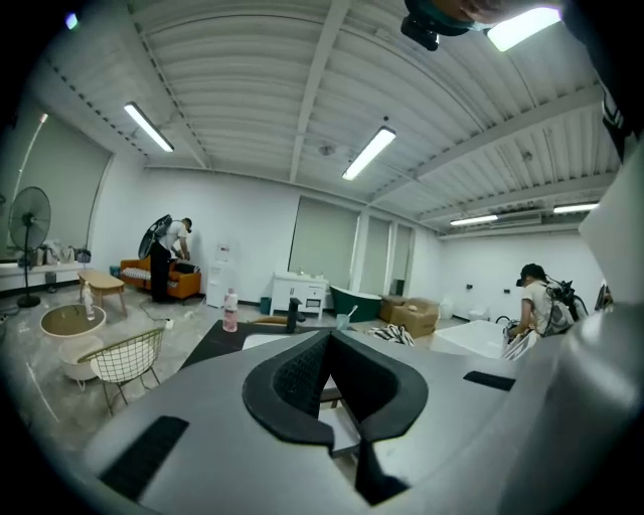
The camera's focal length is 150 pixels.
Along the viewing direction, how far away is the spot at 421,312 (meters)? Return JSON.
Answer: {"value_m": 2.348}
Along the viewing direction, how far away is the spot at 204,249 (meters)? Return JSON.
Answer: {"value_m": 2.576}
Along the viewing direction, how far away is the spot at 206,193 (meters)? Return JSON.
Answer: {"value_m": 2.543}
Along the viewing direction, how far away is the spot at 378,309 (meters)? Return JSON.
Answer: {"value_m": 3.096}
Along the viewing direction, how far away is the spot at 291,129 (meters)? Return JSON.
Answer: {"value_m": 1.638}
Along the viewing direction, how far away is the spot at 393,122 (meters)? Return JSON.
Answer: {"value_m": 1.372}
